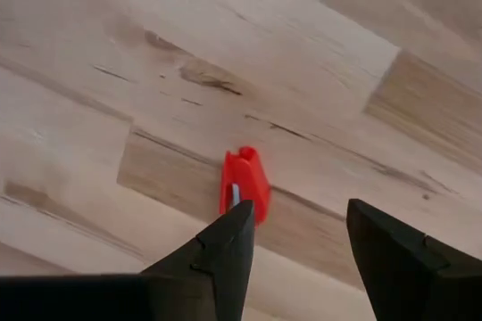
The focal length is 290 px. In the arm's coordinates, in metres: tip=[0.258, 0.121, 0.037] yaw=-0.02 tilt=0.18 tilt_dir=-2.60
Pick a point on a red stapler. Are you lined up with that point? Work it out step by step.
Red stapler: at (245, 185)
Where the gripper would land: (311, 156)
Offset right in the image ≈ -0.032 m
Offset up in the image ≈ -0.010 m
Image right, in the arm's axes = (cos(yaw), sin(yaw)) = (cos(-0.02), sin(-0.02)) = (1.000, -0.020)
Image up, in the arm's axes = (-sin(yaw), cos(yaw)) = (0.020, 1.000)
Move = offset right × image right + offset up × image up = -0.032 × (1.000, -0.020) + (-0.010) × (0.020, 1.000) = (-0.032, -0.009) m
New position = tip + move = (0.258, 0.121) + (-0.032, -0.009) = (0.226, 0.112) m
Distance to move = √((-0.032)² + (-0.009)²) = 0.033 m
Lined up (within 0.02 m)? 0.033 ≥ 0.02, so no
